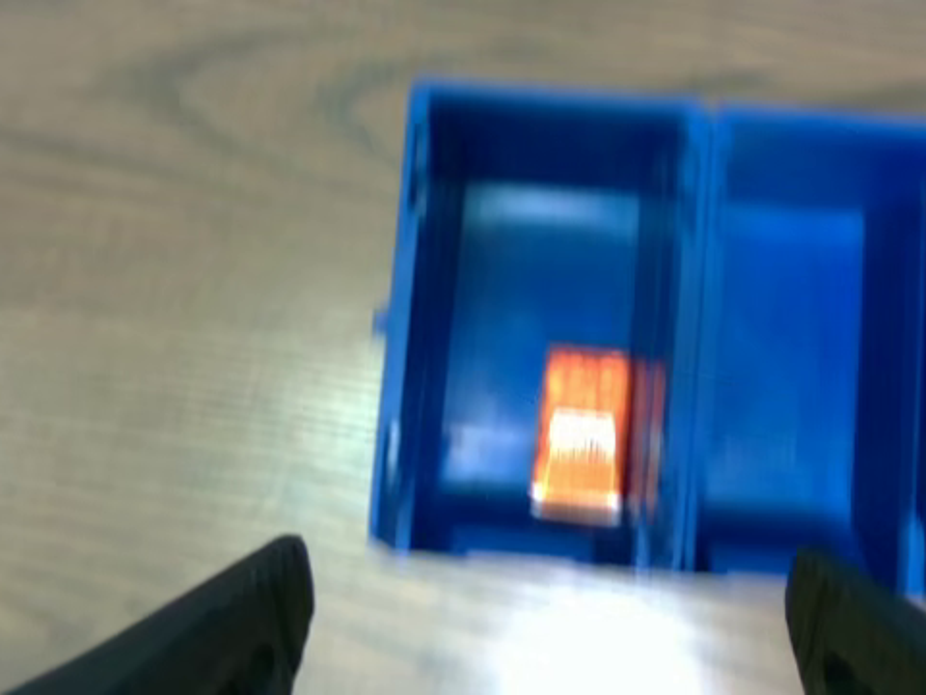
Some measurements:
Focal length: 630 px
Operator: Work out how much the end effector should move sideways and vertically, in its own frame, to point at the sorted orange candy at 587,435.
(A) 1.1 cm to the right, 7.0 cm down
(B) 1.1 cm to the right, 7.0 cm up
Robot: A
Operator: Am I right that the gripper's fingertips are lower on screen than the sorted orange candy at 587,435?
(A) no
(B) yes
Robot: B
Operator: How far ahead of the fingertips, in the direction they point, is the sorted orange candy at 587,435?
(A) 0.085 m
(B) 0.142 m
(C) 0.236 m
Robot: B
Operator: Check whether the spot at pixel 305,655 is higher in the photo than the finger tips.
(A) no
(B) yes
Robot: A
